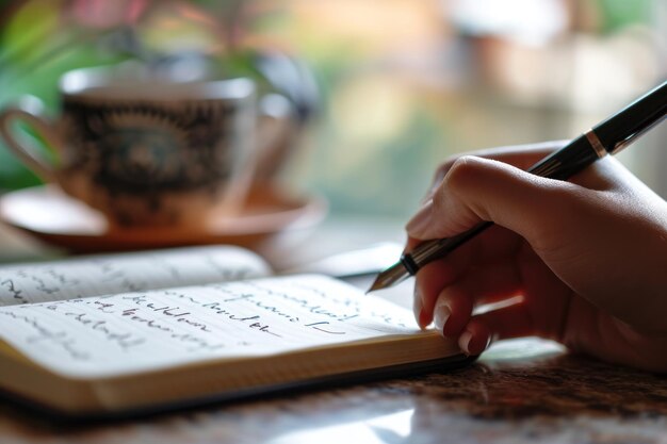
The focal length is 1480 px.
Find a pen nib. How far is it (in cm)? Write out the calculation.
Position in the image: (389, 277)
Edges: (365, 292), (404, 268)
Size in the image = sqrt((404 - 365)^2 + (292 - 268)^2) = 46 px
Actual size: about 2.1 cm
Distance from the camera = focal length * actual size / size in the image = 1480 * 2.1 / 46 = 67.6 cm
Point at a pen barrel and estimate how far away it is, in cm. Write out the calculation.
Position in the image: (566, 160)
Edges: (534, 174), (594, 148)
Size in the image = sqrt((594 - 534)^2 + (174 - 148)^2) = 65 px
Actual size: about 2.8 cm
Distance from the camera = focal length * actual size / size in the image = 1480 * 2.8 / 65 = 63.8 cm
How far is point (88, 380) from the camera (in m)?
0.544
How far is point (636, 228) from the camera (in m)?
0.622
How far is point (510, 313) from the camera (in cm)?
68.9
